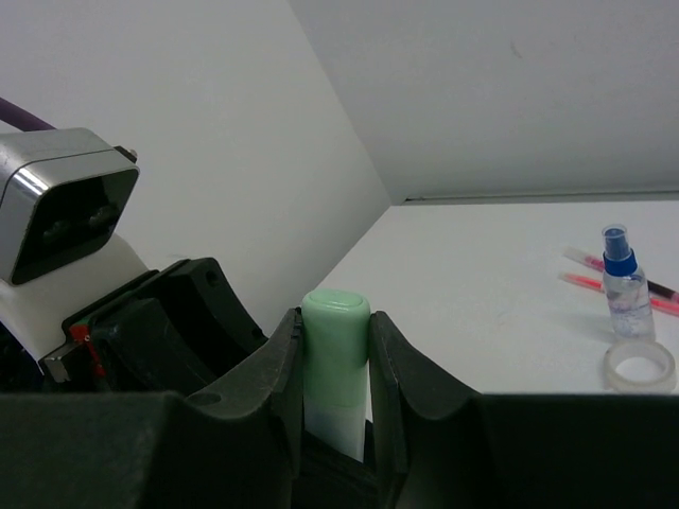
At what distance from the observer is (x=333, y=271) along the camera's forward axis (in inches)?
29.46

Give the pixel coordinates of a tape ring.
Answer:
(639, 367)

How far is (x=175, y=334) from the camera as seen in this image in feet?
0.477

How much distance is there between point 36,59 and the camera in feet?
1.761

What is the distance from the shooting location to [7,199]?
0.115m

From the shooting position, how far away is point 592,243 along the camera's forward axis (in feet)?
1.639

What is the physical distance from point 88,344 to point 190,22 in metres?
0.682

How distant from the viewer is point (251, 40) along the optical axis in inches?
28.49

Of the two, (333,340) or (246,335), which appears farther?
(246,335)

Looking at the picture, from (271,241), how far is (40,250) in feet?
2.148

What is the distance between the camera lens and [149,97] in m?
0.628

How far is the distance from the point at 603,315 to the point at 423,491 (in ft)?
1.430

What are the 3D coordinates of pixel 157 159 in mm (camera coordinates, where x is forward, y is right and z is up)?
(643, -291, 152)

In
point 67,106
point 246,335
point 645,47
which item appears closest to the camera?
point 246,335

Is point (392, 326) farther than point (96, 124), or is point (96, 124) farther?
point (96, 124)

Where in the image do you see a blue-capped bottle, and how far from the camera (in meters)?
[622,278], 0.334 meters

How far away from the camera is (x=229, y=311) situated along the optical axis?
17.4 centimetres

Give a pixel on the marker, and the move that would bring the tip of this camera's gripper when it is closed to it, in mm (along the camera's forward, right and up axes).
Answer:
(335, 339), offset (-15, -1, -3)

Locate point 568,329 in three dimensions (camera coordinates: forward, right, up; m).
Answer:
(0.426, 0.229, -0.074)

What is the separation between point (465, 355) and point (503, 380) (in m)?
0.055
